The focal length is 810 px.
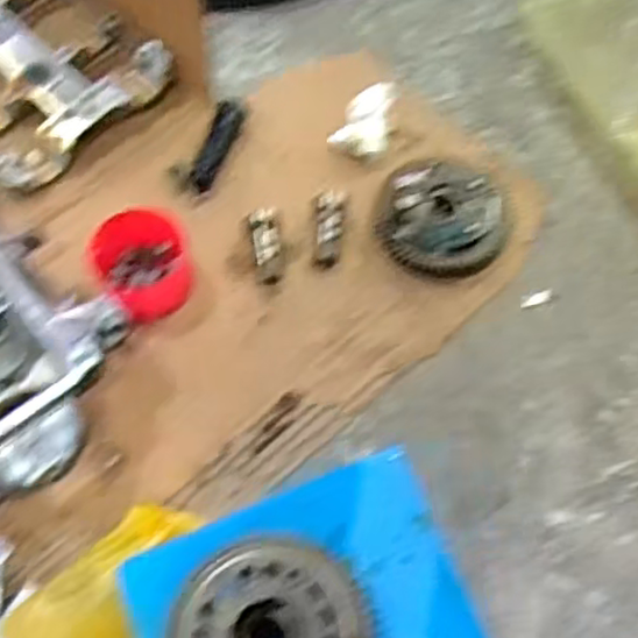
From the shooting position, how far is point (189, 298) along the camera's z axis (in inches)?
22.83

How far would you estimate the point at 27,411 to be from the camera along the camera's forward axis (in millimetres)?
470

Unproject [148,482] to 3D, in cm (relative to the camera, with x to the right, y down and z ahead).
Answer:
(-11.1, 10.6, 53.2)

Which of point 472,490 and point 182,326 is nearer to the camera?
point 472,490

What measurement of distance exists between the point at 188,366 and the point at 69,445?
116 millimetres

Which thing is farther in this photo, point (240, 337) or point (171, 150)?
point (171, 150)

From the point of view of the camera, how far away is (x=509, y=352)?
0.558 metres

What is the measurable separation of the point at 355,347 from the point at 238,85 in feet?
0.907

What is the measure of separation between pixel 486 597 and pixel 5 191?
44.1 centimetres

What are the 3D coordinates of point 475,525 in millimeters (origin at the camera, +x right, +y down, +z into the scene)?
(98, 130, 506)

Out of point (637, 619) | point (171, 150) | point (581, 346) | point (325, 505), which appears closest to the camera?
point (325, 505)

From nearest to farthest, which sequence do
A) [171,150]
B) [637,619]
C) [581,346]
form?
[637,619], [581,346], [171,150]

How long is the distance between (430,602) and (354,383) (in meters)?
0.187

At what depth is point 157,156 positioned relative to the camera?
0.634m

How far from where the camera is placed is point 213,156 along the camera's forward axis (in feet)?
2.073

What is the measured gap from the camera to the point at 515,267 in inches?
22.80

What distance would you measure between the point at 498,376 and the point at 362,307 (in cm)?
10.6

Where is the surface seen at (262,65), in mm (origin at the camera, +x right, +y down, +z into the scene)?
(-49, -221, 703)

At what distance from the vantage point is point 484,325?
1.851 ft

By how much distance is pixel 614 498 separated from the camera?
20.17 inches

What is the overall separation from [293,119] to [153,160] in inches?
4.55

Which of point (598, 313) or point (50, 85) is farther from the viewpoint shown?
point (50, 85)

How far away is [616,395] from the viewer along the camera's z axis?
54.5 cm
